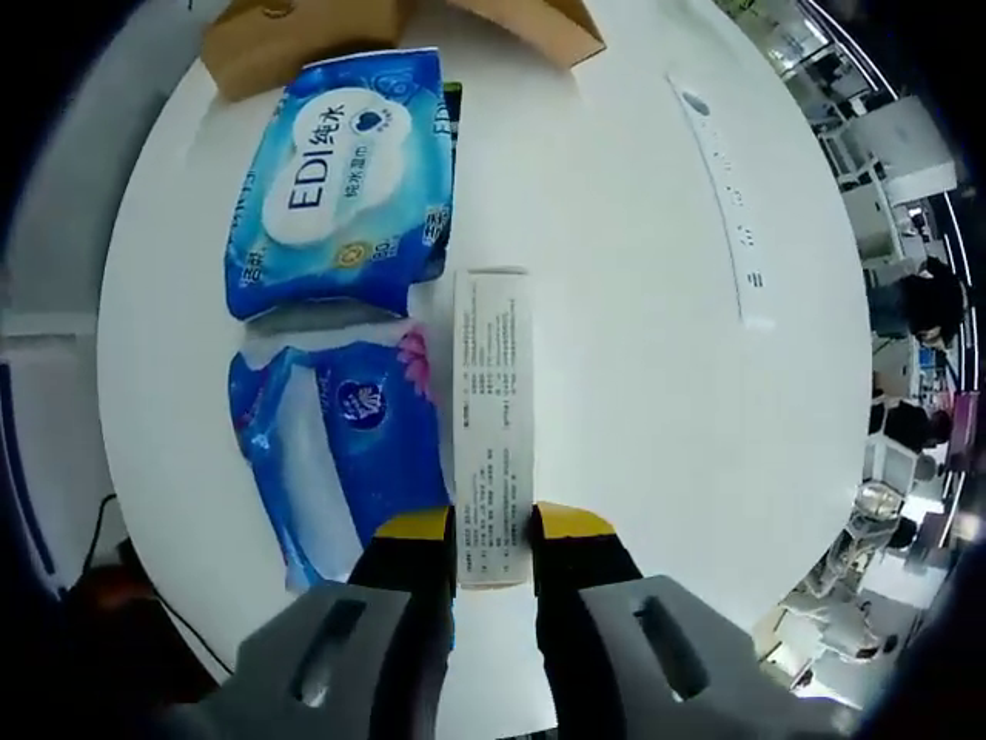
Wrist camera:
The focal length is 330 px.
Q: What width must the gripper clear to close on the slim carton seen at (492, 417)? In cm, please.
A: 2.7
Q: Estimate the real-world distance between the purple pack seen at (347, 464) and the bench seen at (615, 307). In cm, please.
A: 16.7
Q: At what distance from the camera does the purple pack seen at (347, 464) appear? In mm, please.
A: 101
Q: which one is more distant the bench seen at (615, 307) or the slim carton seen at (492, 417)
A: bench
